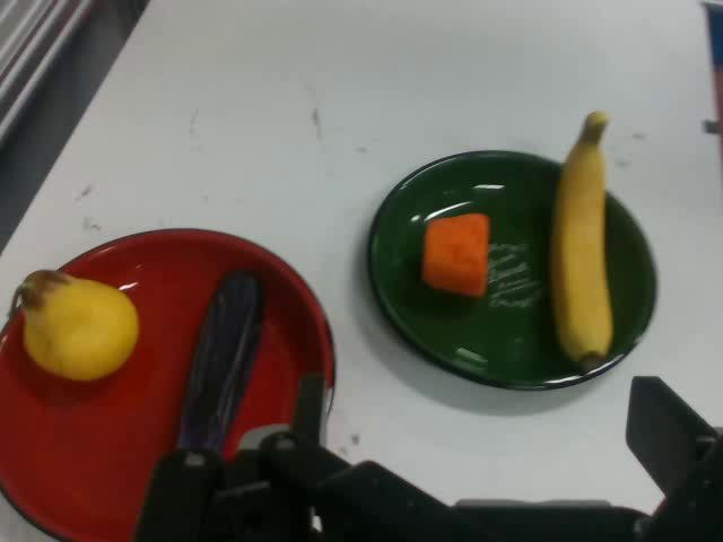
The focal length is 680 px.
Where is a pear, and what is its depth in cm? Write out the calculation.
Location: (78, 328)
Edge pixels: (11, 311), (135, 344)
Size in pixels = √((135 − 11)² + (344 − 311)²) = 128 px
True size ≈ 9.0 cm
Distance from the camera = focal length × true size ÷ size in pixels = 680 × 9.0 ÷ 128 = 47.8 cm
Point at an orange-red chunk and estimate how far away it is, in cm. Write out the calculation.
Location: (458, 254)
Edge pixels: (454, 293), (457, 216)
Size in pixels = √((457 − 454)² + (293 − 216)²) = 77 px
True size ≈ 5.7 cm
Distance from the camera = focal length × true size ÷ size in pixels = 680 × 5.7 ÷ 77 = 50.3 cm
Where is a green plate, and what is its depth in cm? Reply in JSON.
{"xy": [508, 351], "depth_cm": 50.5}
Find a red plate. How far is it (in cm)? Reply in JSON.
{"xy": [137, 453], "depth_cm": 46.9}
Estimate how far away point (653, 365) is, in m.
0.51
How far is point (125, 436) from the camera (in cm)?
47.5
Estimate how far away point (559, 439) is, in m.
0.48
